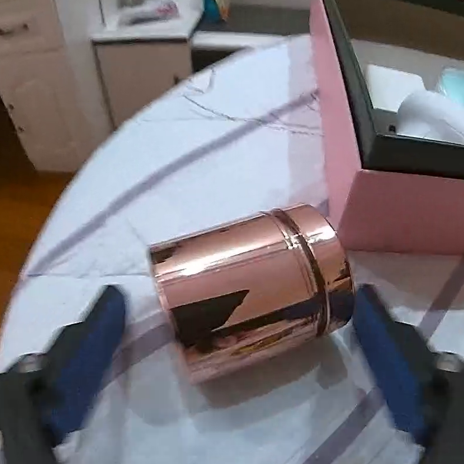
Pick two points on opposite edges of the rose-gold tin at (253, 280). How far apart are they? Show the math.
True size ≈ 3.9 cm
Edge pixels: (234, 221), (277, 353)
Apparent size = √((277 - 234)² + (353 - 221)²) = 139 px
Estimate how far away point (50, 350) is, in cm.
7.5
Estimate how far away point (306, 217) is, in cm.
10.3
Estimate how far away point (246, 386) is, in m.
0.105
